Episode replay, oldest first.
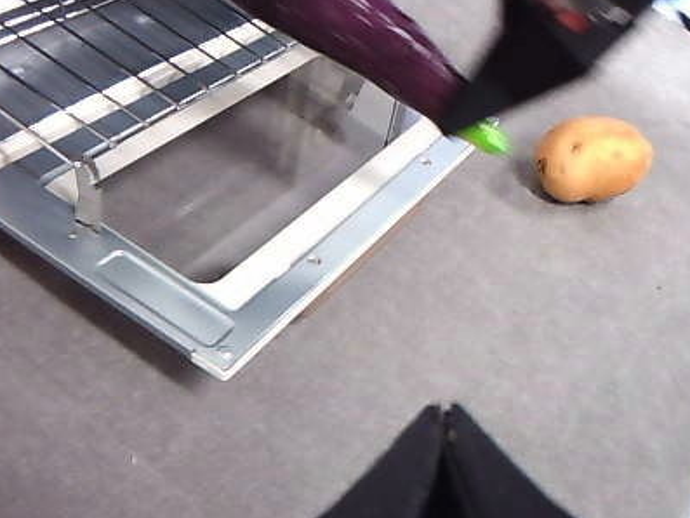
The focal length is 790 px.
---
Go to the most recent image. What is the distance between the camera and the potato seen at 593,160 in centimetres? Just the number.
56.2

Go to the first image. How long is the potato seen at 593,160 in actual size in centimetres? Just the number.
8.9

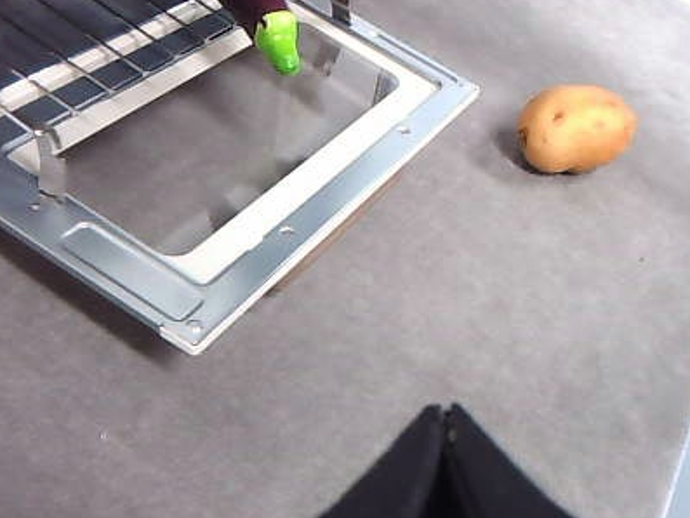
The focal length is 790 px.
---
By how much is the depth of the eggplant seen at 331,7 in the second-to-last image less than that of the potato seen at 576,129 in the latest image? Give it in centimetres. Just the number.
20.8

